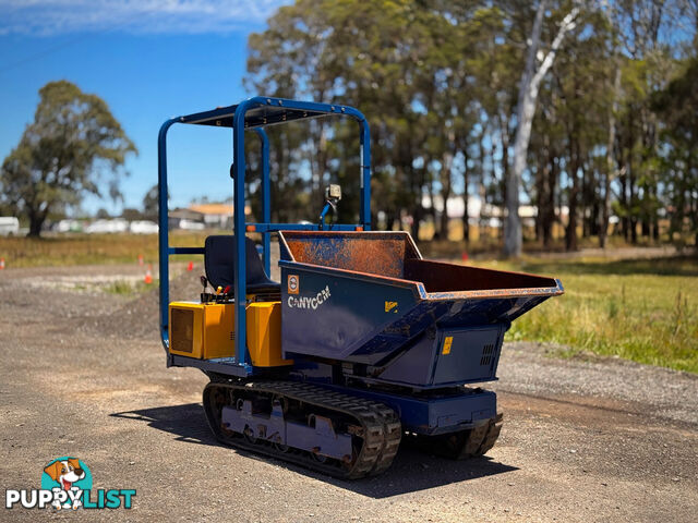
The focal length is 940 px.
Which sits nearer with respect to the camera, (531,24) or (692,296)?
(692,296)

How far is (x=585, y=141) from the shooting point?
5131 centimetres

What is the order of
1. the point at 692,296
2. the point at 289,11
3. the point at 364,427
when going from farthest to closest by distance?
the point at 289,11, the point at 692,296, the point at 364,427

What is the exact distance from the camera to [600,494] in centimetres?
688

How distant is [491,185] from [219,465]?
58.7 m

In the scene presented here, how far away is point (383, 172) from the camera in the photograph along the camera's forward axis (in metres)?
52.9

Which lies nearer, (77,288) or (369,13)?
(77,288)

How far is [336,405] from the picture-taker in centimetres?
697

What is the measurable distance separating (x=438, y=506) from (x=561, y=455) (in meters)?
1.94

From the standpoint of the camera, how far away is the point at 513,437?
8.67m

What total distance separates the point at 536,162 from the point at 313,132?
1710 cm

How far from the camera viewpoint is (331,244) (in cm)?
795

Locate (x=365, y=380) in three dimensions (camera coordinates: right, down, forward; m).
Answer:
(0.13, 0.95, 7.41)

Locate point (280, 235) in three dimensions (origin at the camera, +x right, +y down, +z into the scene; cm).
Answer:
(-55, -21, 756)

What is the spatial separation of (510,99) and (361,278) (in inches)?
1800

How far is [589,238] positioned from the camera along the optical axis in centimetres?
6128

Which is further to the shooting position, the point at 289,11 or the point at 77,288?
the point at 289,11

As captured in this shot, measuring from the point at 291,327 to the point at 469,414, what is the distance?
1.58 m

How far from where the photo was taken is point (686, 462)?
25.9 feet

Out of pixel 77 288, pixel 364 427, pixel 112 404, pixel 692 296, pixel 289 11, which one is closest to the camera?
pixel 364 427

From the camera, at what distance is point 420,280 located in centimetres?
823

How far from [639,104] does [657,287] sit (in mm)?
26754

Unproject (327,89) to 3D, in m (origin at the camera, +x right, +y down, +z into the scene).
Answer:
(-1.17, -9.47, 51.59)
